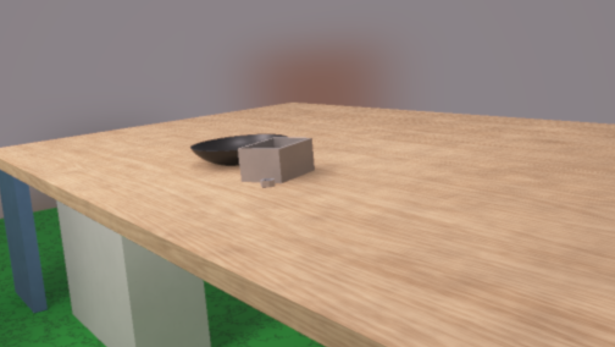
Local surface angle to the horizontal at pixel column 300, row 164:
90 degrees
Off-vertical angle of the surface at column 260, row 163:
0 degrees
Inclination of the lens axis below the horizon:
11 degrees
